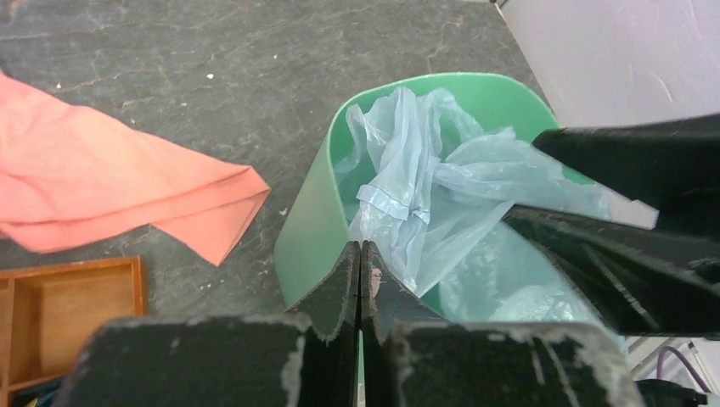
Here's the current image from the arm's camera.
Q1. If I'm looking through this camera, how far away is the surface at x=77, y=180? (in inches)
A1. Around 14.3 inches

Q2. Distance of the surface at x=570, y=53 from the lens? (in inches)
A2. Around 28.8 inches

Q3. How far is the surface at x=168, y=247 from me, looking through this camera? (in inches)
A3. Around 15.2 inches

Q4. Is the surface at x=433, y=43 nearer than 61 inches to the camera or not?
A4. Yes

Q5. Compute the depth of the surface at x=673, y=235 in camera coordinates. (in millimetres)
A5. Around 139 millimetres

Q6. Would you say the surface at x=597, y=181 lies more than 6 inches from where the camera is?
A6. Yes

